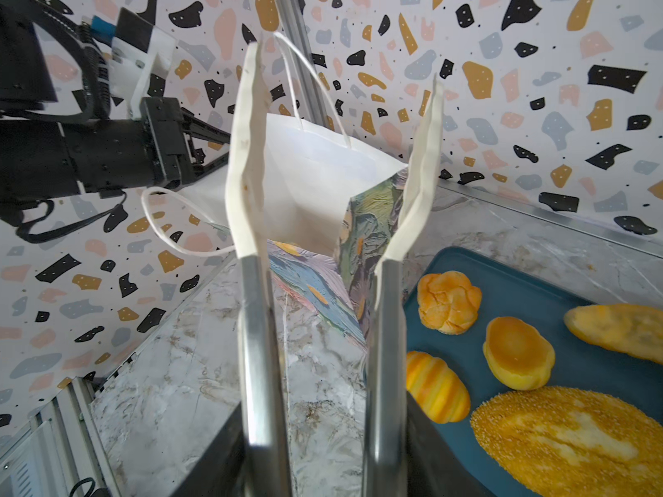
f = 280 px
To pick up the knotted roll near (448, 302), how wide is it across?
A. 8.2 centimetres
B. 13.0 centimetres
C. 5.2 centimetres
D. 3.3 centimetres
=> A.
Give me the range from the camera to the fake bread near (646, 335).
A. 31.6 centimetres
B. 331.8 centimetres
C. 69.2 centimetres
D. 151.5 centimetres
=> A.
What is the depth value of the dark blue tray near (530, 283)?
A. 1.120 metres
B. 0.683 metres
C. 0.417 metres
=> C.
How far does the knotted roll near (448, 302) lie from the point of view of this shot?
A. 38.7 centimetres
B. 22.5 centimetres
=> A.
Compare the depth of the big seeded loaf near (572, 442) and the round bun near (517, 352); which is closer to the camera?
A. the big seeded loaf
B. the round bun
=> A.
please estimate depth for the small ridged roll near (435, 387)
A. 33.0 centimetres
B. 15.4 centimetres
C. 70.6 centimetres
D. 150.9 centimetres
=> A.
